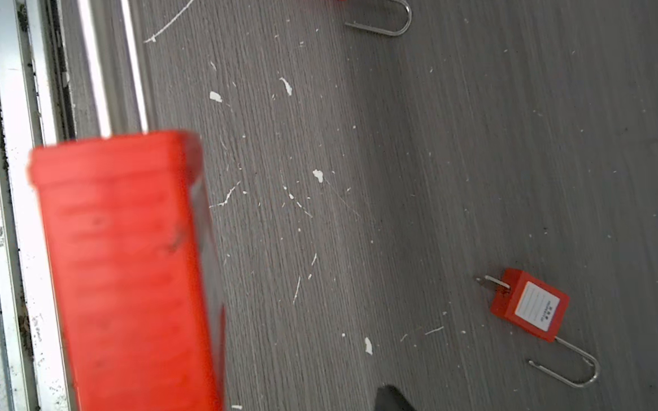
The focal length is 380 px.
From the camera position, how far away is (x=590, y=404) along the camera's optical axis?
0.367m

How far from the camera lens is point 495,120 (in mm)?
357

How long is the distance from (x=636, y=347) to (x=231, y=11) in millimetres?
442

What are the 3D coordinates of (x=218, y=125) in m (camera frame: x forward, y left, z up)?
(0.303, 0.093, 0.062)

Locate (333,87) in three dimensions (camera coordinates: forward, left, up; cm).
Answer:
(32.5, -0.1, 9.5)

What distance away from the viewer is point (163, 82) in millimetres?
294

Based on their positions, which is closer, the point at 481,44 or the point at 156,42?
the point at 156,42

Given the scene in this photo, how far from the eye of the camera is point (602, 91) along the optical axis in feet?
1.247

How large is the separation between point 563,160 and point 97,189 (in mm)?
401

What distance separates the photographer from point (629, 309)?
378 millimetres

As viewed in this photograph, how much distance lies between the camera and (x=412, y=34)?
0.342 metres

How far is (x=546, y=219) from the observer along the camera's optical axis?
364 mm

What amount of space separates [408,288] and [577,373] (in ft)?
0.530

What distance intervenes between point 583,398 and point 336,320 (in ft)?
0.725

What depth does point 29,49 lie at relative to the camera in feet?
0.904

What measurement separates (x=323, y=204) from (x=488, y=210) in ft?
0.473

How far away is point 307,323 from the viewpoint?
315mm

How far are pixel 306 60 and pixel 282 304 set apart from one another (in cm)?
19.2

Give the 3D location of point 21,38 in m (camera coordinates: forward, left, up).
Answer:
(0.271, 0.251, 0.128)

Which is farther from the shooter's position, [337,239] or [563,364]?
[563,364]

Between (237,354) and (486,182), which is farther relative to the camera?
(486,182)
